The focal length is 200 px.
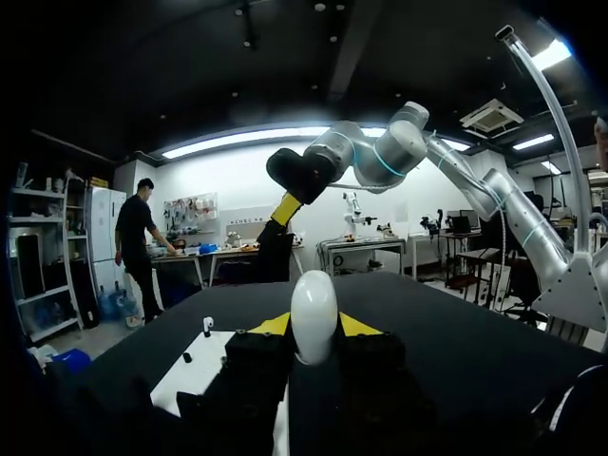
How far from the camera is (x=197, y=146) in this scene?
2570mm

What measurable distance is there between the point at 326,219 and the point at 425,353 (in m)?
2.862

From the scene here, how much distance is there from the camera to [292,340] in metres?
0.095

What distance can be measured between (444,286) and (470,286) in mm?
527

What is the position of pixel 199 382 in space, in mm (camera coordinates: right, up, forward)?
(-137, -165, 156)

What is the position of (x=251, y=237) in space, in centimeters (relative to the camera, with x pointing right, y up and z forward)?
(-103.2, 3.6, 298.6)

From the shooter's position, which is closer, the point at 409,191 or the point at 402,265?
the point at 402,265

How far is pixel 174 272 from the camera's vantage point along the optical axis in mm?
2733

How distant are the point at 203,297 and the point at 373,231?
8.446 ft

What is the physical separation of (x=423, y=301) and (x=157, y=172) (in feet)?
14.732

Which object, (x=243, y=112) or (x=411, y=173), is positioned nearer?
(x=243, y=112)

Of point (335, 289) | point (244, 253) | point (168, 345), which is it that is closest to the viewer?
point (168, 345)

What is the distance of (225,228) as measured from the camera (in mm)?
2961

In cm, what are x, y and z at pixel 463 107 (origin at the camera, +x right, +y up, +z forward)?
(302.6, 274.7, 265.8)

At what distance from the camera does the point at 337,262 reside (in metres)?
2.757

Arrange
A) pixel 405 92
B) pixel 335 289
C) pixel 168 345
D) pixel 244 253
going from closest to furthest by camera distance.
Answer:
pixel 168 345, pixel 335 289, pixel 244 253, pixel 405 92

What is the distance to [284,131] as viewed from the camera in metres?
2.667

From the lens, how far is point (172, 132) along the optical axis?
2393 millimetres

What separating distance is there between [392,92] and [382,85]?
268 millimetres

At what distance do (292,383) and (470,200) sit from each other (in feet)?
2.234

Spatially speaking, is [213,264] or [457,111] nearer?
[213,264]

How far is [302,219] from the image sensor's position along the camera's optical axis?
300.6cm

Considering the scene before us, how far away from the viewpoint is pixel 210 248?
2.608m
